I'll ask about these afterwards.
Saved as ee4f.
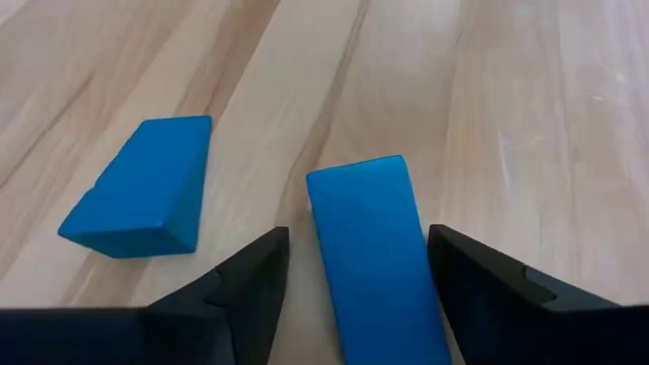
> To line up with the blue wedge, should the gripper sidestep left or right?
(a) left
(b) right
a
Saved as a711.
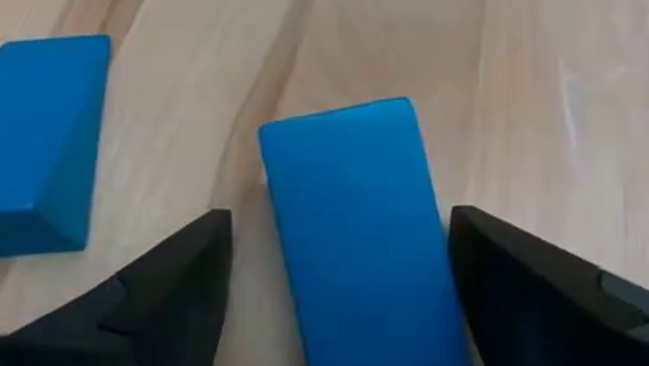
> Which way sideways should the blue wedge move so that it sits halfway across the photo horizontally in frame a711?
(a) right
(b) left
a
